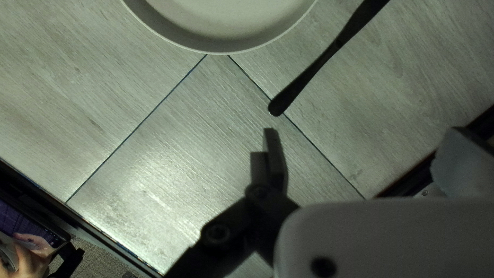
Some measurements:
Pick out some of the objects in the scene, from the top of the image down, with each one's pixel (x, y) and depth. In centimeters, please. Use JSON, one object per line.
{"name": "black utensil", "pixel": [360, 21], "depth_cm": 32.5}
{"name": "white plate", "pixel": [217, 27], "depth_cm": 31.9}

